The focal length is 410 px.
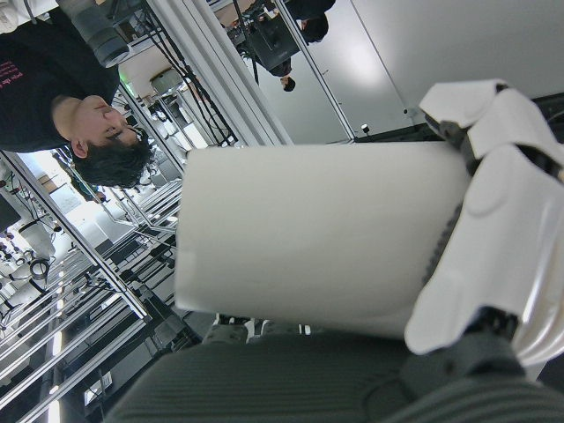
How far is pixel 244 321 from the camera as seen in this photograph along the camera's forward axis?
0.459 feet

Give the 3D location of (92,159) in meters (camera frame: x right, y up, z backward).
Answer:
(-0.511, 0.146, -1.090)

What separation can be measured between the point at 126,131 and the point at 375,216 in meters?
1.163

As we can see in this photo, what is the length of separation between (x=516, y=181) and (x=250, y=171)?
0.069m

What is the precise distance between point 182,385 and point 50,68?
1.322 metres

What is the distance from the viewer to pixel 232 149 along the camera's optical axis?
0.417 feet

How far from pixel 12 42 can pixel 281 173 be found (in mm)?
1313

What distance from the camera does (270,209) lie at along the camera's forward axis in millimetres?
115

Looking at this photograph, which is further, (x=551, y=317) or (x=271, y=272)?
(x=271, y=272)

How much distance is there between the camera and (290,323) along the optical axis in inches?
5.39

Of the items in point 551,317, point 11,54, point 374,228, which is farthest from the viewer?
point 11,54

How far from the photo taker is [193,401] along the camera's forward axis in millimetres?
84

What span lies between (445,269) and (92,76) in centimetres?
134.7

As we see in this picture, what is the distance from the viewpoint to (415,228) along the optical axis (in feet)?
0.353

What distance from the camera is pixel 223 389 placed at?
0.283 ft

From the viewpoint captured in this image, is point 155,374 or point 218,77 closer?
point 155,374

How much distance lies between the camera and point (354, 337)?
0.118 meters

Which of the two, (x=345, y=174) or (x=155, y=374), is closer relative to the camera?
(x=155, y=374)

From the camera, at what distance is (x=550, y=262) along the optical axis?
8.9cm

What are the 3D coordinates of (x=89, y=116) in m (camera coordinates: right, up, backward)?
(-0.528, 0.267, -1.110)

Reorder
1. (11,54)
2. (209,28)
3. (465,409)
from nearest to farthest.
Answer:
(465,409) → (209,28) → (11,54)

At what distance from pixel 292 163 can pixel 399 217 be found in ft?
0.112

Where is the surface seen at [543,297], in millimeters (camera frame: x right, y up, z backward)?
(56, -18, -88)
